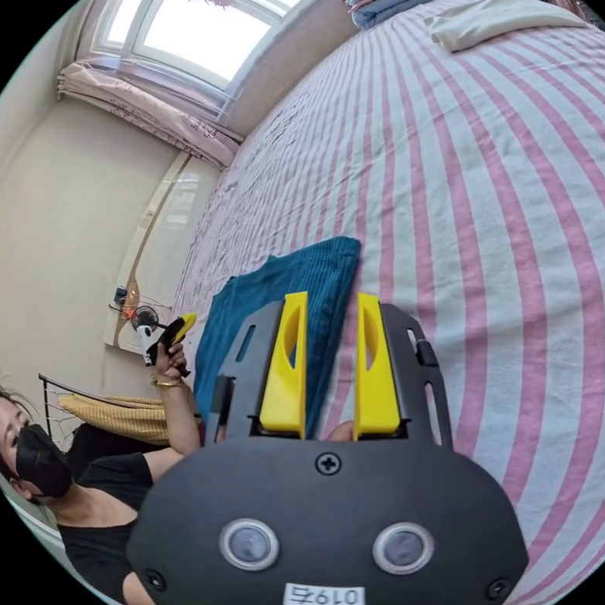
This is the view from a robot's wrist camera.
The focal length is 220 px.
(1) Which one is farther, camera-wise: pixel 340,212 or pixel 416,155?
Solution: pixel 340,212
(2) what depth is pixel 348,360 at
Report lengths in cm.
Solution: 21.0
(3) Along the viewing direction, how far away is pixel 195,162? Report lengths in cm.
Solution: 206.2
(4) Say whether pixel 309,152 is located less than 30 cm from the camera that shot this. Return a boolean.
Solution: false
(5) Can you measure pixel 406,143 to pixel 195,162? Report lengths in cm.
Solution: 271.0
(6) Give the depth of pixel 496,147 relative to the camera. Report lengths in cm.
Solution: 11.1
